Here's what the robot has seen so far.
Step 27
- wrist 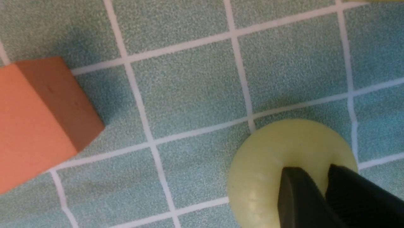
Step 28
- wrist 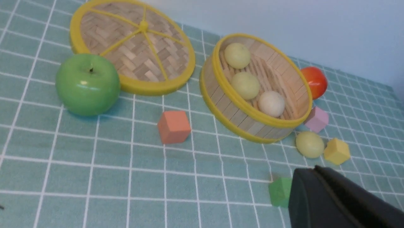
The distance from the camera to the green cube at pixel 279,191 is 46.0 cm.
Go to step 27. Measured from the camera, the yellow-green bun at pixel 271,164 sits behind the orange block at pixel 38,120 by 2.0 cm.
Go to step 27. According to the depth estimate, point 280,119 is 13.5 cm from the camera.
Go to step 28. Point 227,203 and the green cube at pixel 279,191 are 9.0 cm apart.
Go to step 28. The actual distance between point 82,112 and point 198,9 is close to 34.6 cm.
